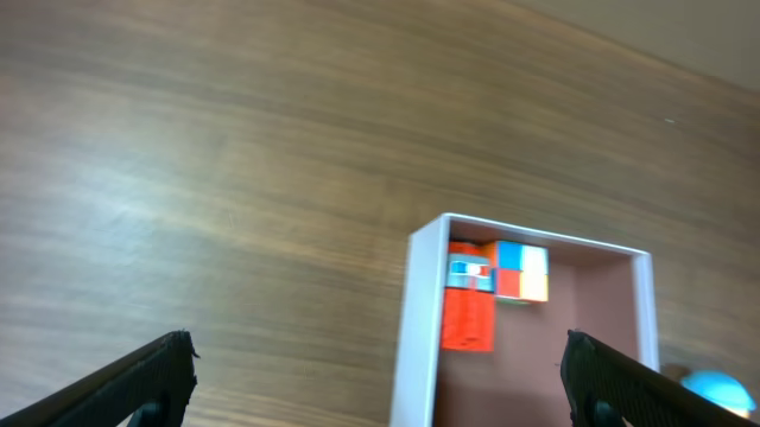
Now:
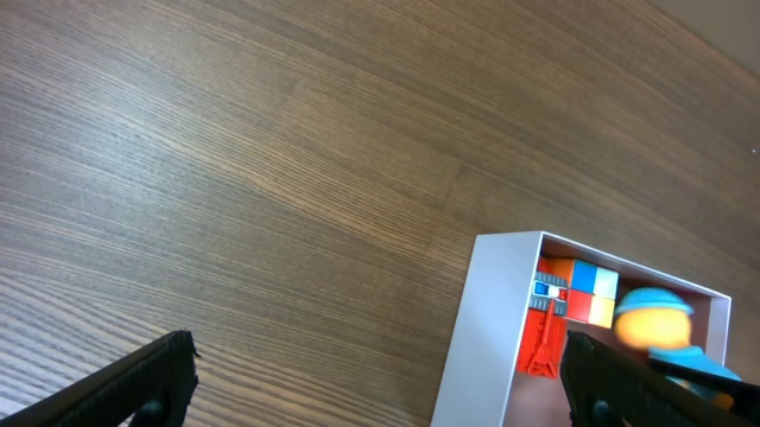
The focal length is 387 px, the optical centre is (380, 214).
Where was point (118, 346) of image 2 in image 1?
hidden
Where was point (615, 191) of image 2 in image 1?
[543, 179]
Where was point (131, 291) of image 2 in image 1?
[95, 344]
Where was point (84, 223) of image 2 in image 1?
[48, 290]
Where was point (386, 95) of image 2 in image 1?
[310, 133]
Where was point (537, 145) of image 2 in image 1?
[458, 151]
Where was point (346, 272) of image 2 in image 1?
[295, 295]
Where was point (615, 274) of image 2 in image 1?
[544, 250]
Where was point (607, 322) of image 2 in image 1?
[542, 295]
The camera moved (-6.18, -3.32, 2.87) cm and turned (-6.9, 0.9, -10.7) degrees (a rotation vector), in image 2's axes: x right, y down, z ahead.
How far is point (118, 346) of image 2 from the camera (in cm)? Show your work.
Same point in image 1: hidden, so can't triangulate
Depth by eye ≈ 27.2 cm
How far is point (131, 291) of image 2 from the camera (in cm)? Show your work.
Same point in image 1: (95, 344)
Lens distortion: small
Without the rotation = (95, 344) rotated by (6.9, -0.9, 10.7) degrees = (78, 241)
Parallax in x = 78 − 131 = -53 px
Pixels from centre = 78 − 380 = -302 px
Depth = (focal length × move right − pixels from centre × move ahead) ÷ parallax = (387 × (-6.18) − (-302) × 2.87) ÷ (-53) = (-2391.66 − (-866.74)) ÷ (-53) = -1524.92 ÷ (-53) = 28.8 cm
